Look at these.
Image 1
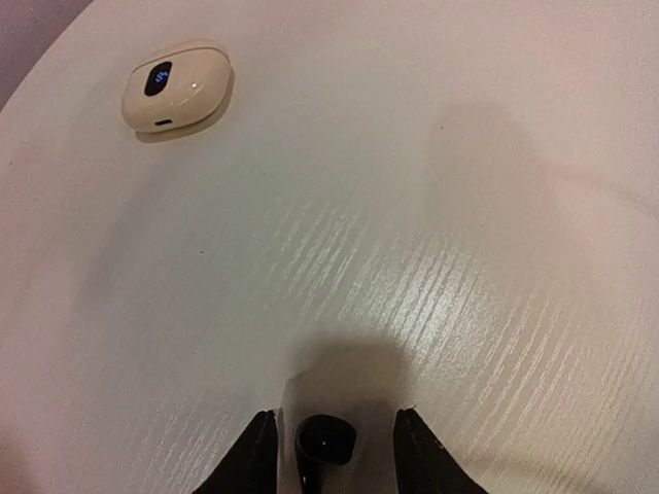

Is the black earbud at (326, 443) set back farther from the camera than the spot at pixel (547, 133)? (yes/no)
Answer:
no
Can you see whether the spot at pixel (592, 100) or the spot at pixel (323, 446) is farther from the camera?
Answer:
the spot at pixel (592, 100)
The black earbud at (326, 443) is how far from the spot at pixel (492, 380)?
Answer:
5.3 centimeters
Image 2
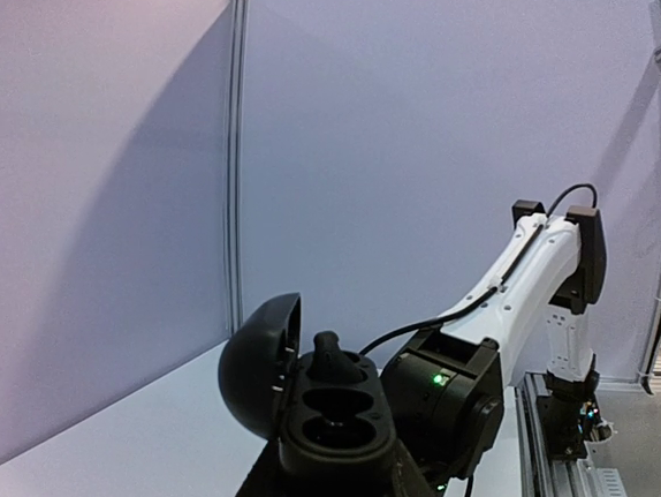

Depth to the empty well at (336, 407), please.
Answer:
8.5 centimeters
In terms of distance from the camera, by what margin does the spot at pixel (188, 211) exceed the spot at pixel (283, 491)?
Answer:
76.7 centimeters
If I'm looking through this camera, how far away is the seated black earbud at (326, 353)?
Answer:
9.6 centimeters
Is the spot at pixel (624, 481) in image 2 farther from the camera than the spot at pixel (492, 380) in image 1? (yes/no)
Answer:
yes
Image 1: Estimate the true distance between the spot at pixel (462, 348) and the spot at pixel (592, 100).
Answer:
12.3 centimeters
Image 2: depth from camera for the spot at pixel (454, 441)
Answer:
21.1 centimeters
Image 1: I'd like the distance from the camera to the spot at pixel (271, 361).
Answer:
10.7 centimeters
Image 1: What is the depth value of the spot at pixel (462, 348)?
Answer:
9.9 centimeters
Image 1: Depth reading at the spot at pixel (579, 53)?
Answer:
12.5 centimeters
